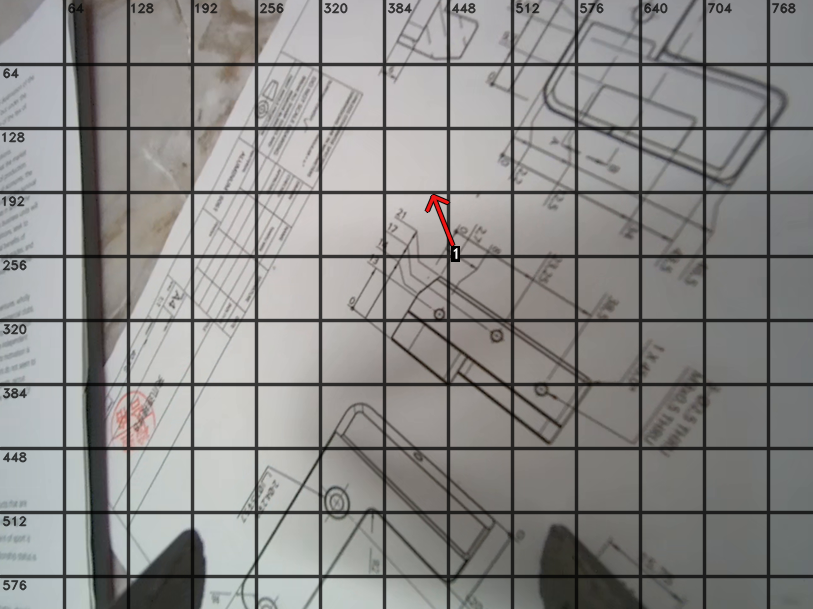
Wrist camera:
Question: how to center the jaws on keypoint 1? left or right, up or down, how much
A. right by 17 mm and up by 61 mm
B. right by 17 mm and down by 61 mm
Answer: A

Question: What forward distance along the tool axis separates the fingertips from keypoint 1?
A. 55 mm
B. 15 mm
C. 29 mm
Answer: A

